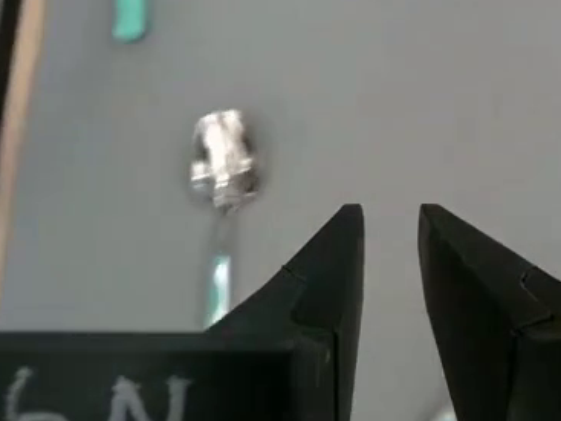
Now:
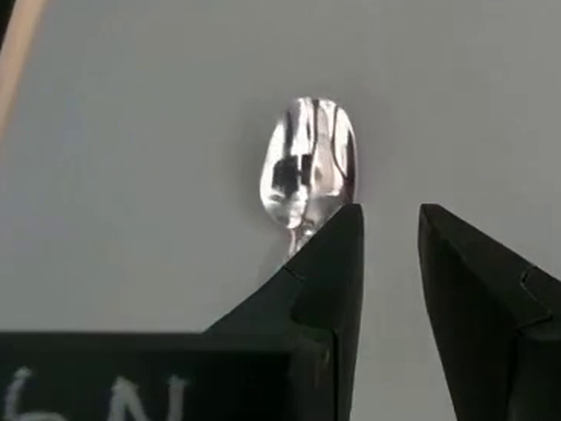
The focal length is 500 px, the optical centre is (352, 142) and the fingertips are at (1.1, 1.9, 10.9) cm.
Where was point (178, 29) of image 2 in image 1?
[125, 88]
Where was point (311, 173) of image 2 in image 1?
[223, 160]
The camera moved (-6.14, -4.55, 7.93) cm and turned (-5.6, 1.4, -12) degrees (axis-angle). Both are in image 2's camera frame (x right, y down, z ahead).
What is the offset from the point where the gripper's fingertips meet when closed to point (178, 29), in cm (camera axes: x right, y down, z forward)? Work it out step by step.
Same point in image 1: (125, 88)
Lens distortion: small
Without the rotation = (125, 88) rotated by (5.6, -1.4, 12) degrees = (127, -12)
Parallax in x = 127 - 178 = -51 px
Pixels from centre = 127 - 352 = -225 px
Depth = (focal length * move right - pixels from centre * move ahead) / parallax = (500 * (-6.14) - (-225) * 7.93) / (-51) = (-3070 - (-1784.25)) / (-51) = -1285.75 / (-51) = 25.2 cm
Right of the camera = (x - centre x) * depth / focal length = (178 - 352) * 25.2 / 500 = -8.8 cm
Down from the camera = (y - centre y) * depth / focal length = (29 - 142) * 25.2 / 500 = -5.7 cm
Offset = (right, down, depth) - fingertips = (-8.8, -5.7, 25.2) - (1.1, 1.9, 10.9) = (-9.9, -7.6, 14.3) cm
Would the fingertips close on that exact spot? no
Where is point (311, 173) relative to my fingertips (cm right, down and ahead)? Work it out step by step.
Same point in image 1: (223, 160)
Lens distortion: small
Without the rotation = (223, 160) rotated by (5.6, -1.4, 12) degrees = (214, 83)
Parallax in x = 214 - 311 = -97 px
Pixels from centre = 214 - 352 = -138 px
Depth = (focal length * move right - pixels from centre * move ahead) / parallax = (500 * (-6.14) - (-138) * 7.93) / (-97) = (-3070 - (-1094.34)) / (-97) = -1975.66 / (-97) = 20.4 cm
Right of the camera = (x - centre x) * depth / focal length = (311 - 352) * 20.4 / 500 = -1.7 cm
Down from the camera = (y - centre y) * depth / focal length = (173 - 142) * 20.4 / 500 = 1.3 cm
Offset = (right, down, depth) - fingertips = (-1.7, 1.3, 20.4) - (1.1, 1.9, 10.9) = (-2.8, -0.6, 9.5) cm
Would the fingertips close on that exact spot? no
